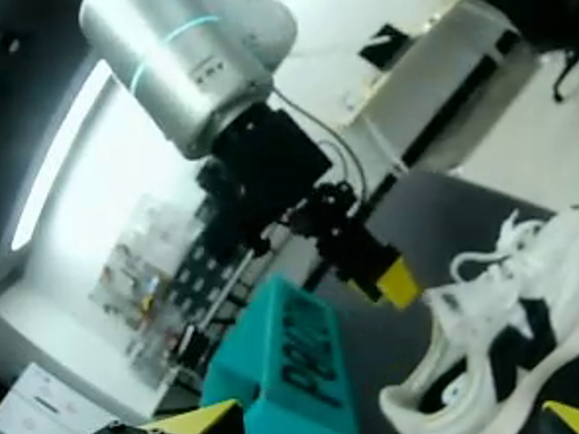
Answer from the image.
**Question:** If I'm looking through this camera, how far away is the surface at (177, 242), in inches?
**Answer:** 125.2 in

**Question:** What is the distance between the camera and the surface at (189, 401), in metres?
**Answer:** 3.649 m

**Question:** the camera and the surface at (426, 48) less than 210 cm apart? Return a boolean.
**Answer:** False

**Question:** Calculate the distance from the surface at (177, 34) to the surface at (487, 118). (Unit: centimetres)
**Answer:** 279.7 cm

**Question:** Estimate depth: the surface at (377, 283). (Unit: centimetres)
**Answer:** 31.8 cm

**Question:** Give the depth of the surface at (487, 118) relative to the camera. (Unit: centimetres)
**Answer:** 261.3 cm

